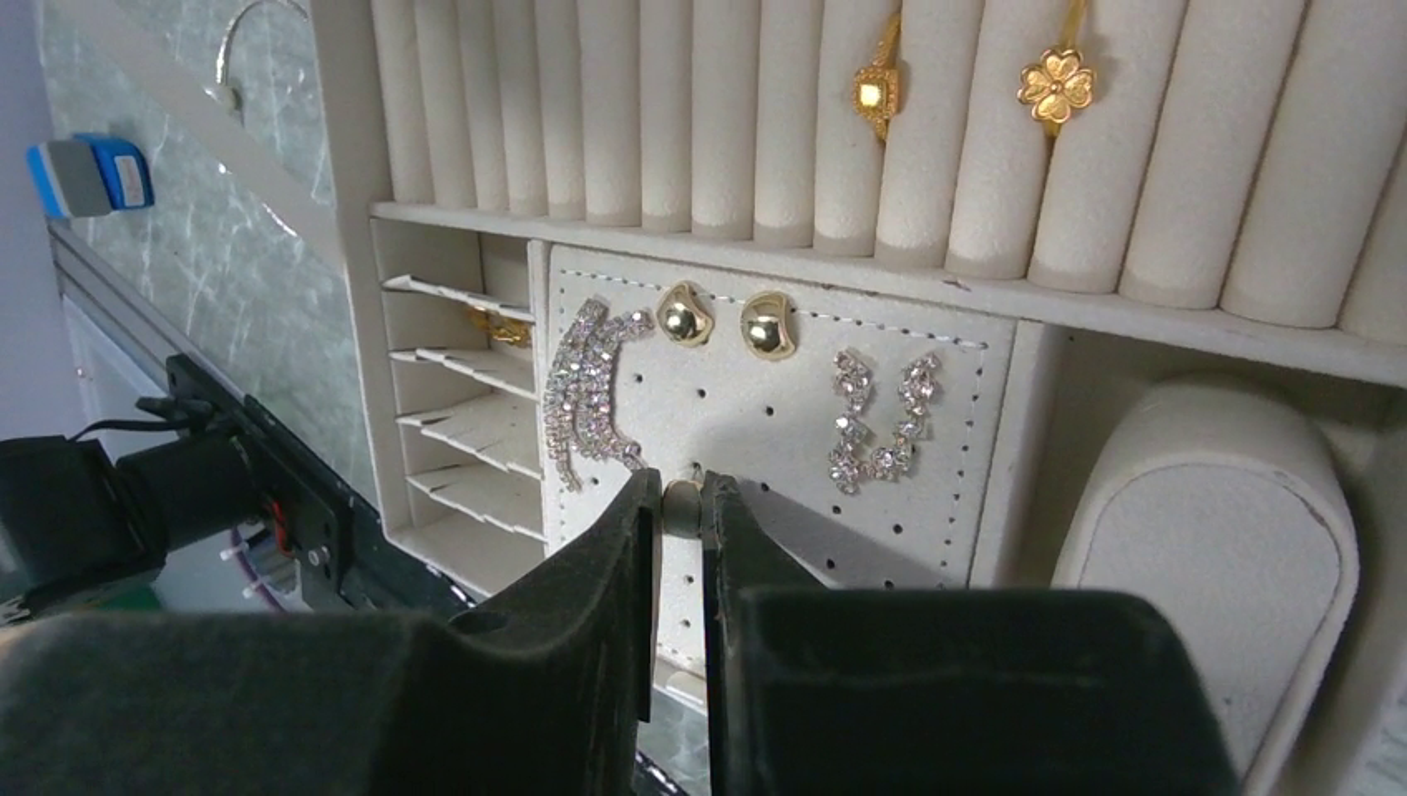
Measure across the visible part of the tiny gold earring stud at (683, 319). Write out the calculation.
Actual size ≈ 1.2 cm
Edges: (666, 292), (698, 343)
Size in pixels = √((698 - 666)² + (343 - 292)²) = 60 px
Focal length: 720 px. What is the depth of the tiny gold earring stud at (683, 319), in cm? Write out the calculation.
Depth = focal length · actual size / size in pixels = 720 · 1.2 / 60 = 14.4 cm
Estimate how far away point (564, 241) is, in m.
0.158
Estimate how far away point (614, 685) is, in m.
0.074
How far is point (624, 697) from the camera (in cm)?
8.3
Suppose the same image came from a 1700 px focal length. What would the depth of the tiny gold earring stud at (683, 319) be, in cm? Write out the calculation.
Depth = focal length · actual size / size in pixels = 1700 · 1.2 / 60 = 34.0 cm
